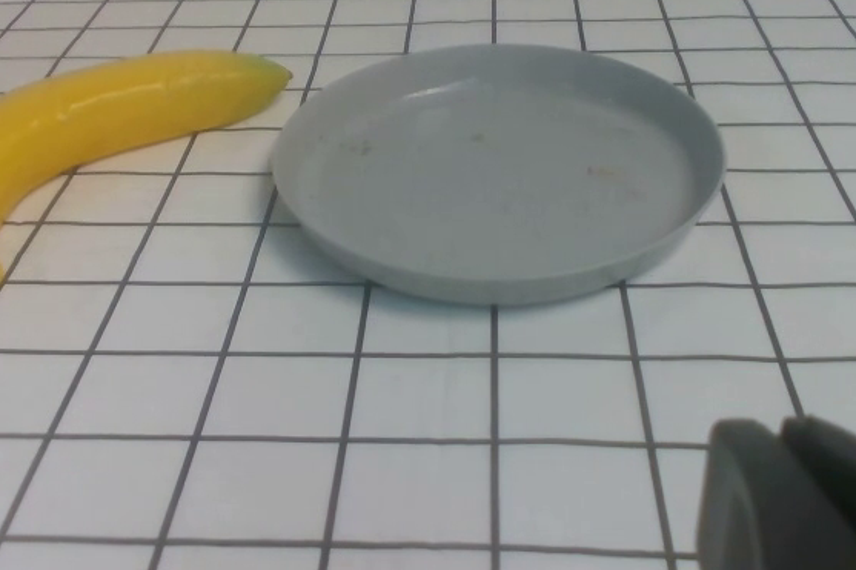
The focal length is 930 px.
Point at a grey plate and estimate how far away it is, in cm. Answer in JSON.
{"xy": [497, 177], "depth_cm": 41.5}
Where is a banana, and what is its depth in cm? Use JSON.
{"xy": [82, 108], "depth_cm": 41.1}
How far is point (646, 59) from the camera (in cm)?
50.8
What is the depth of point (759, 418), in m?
0.30
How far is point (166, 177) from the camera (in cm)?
43.6
